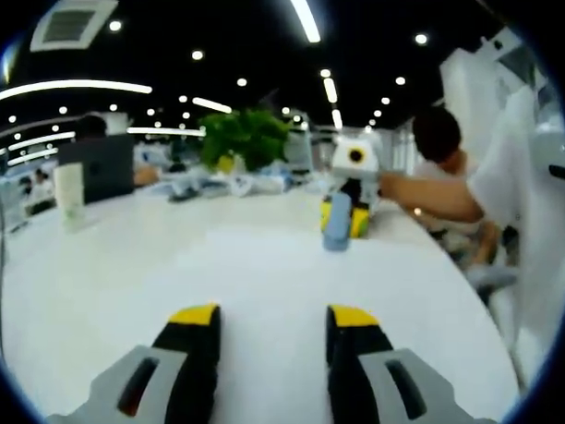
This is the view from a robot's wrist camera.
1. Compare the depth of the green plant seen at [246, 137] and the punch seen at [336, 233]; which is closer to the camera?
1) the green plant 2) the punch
2
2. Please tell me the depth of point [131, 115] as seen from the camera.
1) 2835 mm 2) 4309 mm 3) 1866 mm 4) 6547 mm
2
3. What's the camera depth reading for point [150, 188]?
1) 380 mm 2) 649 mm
2
